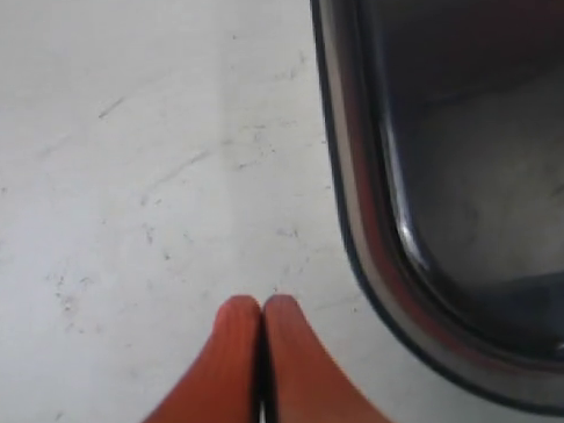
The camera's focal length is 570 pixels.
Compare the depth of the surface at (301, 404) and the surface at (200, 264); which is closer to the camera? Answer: surface at (301, 404)
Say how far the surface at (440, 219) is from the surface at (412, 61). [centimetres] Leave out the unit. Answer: 5.4
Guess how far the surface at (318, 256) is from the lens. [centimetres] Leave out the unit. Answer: 19.3
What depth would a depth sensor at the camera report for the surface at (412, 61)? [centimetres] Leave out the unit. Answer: 19.1
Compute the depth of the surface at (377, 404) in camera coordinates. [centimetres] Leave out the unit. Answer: 18.8
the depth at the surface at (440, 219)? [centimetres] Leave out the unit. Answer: 18.0
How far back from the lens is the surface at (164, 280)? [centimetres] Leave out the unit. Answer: 19.5
